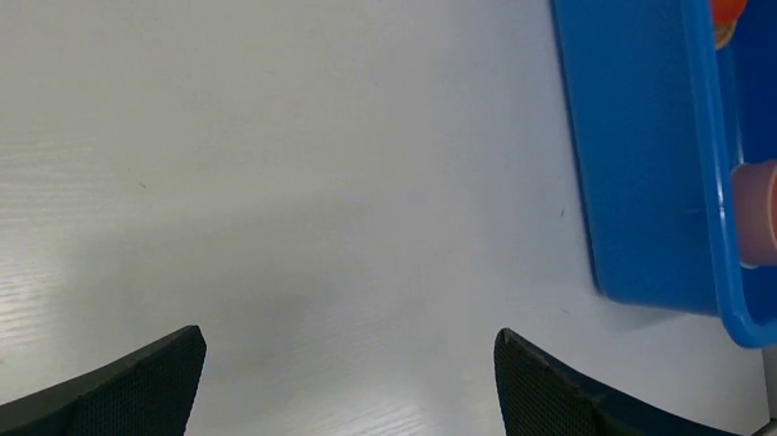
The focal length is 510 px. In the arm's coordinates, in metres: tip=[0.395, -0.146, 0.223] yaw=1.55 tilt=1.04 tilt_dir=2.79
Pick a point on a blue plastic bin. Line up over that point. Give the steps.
Blue plastic bin: pixel (669, 110)
Spot straight below the gripper: (204, 321)
Gap right in the image ≈ 0.325 m
Gap up in the image ≈ 0.167 m
Image right, in the arm's axes = (cos(yaw), sin(yaw)) = (cos(1.55), sin(1.55)) = (0.021, 1.000)
Image up, in the arm's axes = (-sin(yaw), cos(yaw)) = (-1.000, 0.021)
Move = gap right × image right + gap up × image up = 0.325 × (0.021, 1.000) + 0.167 × (-1.000, 0.021) = (-0.160, 0.329) m
New position = tip + move = (0.395, -0.146) + (-0.160, 0.329) = (0.235, 0.183) m
Length of the move = √((-0.160)² + 0.329²) = 0.366 m
Lined up before moving (within 0.02 m)? 0.366 ≥ 0.02, so no
